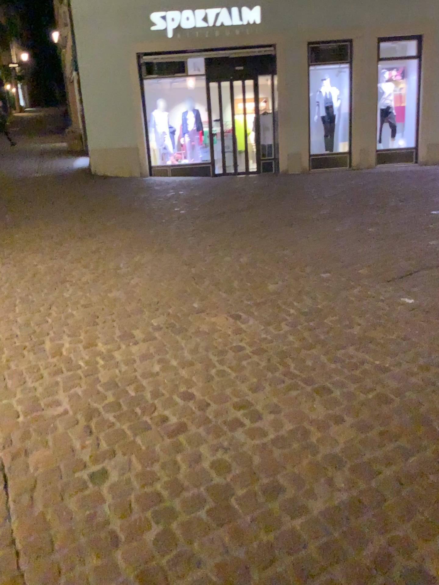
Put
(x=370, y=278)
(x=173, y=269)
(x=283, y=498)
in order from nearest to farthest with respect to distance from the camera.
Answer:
1. (x=283, y=498)
2. (x=370, y=278)
3. (x=173, y=269)

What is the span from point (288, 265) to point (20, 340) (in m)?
2.37

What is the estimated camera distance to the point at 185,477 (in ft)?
6.17

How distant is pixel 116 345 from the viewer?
9.73 ft

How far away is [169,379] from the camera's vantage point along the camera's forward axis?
2594 mm

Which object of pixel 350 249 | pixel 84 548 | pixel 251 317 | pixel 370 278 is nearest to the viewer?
pixel 84 548

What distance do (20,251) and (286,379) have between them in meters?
3.33

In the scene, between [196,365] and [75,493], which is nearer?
[75,493]

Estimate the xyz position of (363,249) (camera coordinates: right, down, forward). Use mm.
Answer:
(1439, -367, 4805)

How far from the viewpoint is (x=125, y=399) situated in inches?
94.8

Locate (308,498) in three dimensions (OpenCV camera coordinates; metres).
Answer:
(0.33, 0.78, 1.77)

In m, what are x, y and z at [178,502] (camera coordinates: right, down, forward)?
(-0.15, 0.79, 1.76)

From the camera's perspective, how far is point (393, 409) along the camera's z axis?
2.28 metres

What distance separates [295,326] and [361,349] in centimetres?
48

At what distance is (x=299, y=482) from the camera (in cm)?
185

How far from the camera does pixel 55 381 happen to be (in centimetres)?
257

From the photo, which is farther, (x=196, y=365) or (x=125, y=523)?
(x=196, y=365)

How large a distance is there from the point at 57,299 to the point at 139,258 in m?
1.11

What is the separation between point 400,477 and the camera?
187 cm

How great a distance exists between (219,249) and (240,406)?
2.71 metres

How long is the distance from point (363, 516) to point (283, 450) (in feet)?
1.39

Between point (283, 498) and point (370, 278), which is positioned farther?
point (370, 278)

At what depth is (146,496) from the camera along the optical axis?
180 centimetres
